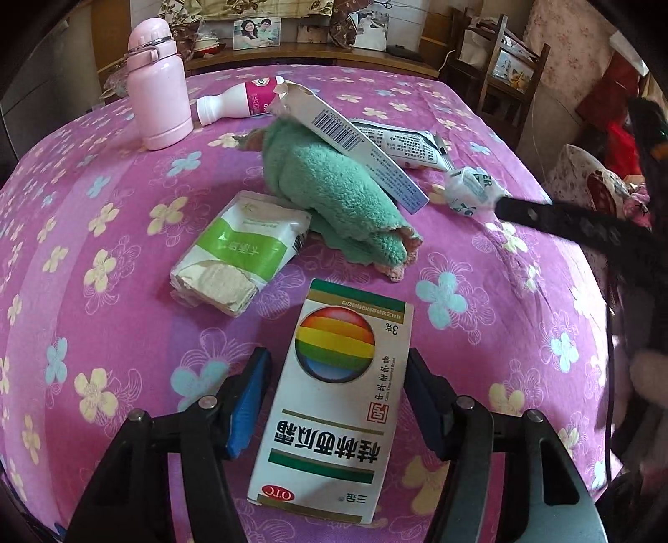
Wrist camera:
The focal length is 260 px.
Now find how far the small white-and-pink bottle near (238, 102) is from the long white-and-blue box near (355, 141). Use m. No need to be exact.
Estimated: 0.20 m.
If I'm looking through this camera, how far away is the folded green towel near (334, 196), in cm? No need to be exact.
Maybe 13 cm.
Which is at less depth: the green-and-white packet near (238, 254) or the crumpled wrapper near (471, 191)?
It looks like the green-and-white packet is nearer.
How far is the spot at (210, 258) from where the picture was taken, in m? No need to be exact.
Somewhere near 0.13 m.
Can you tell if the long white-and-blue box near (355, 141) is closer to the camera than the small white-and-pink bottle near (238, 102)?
Yes
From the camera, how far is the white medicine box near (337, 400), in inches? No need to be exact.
4 in or so.
